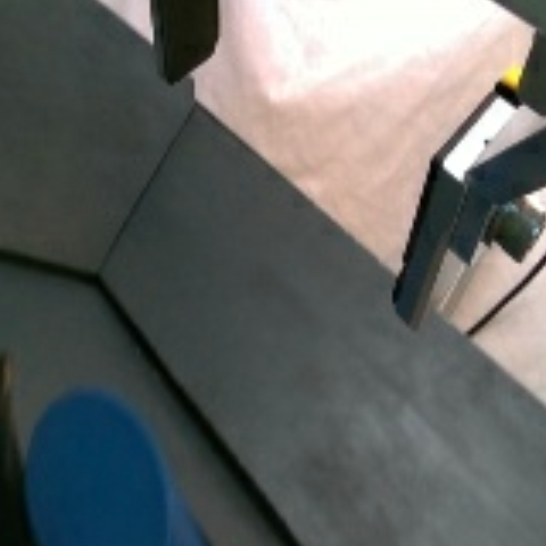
Has the spot at pixel (387, 230) got more than 300 millimetres of space between it and the camera?
=> Yep
Checking: how far is the spot at pixel (189, 353) from my camera right now, in millimeters? No need to be exact.
=> 426 millimetres
what is distance of the spot at pixel (411, 486) to the camera
Answer in millimeters. No need to be exact.
=> 371 millimetres
distance from camera to the spot at pixel (360, 319), in millimeters? No need to be exact.
=> 450 millimetres
Roughly how far is the spot at pixel (189, 353) from the spot at pixel (411, 486) in the actual scene, in millimeters? No need to be exact.
=> 182 millimetres
The spot at pixel (424, 247) and the spot at pixel (192, 325): which of them is farther from the lens?
=> The spot at pixel (192, 325)
